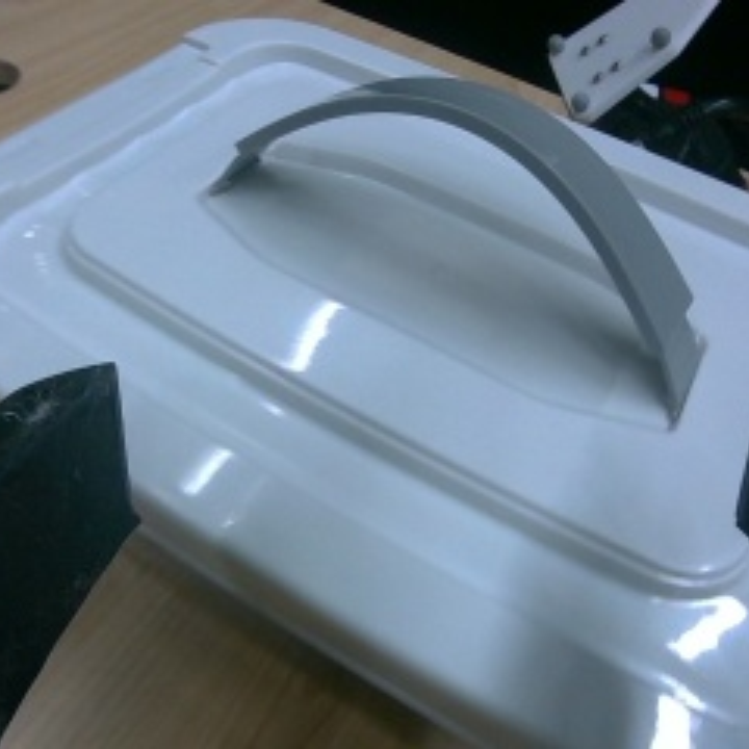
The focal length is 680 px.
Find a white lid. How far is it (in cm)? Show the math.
Location: (366, 360)
Edge pixels: (331, 652), (552, 115)
Apparent size = √((552 - 331)² + (652 - 115)²) = 581 px
True size ≈ 11.9 cm
Depth = focal length · true size / apparent size = 680 · 11.9 / 581 = 13.9 cm
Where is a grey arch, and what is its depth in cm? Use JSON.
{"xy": [553, 163], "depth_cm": 13.6}
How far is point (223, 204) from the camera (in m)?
0.18
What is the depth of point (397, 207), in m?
0.19
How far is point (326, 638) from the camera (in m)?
0.12
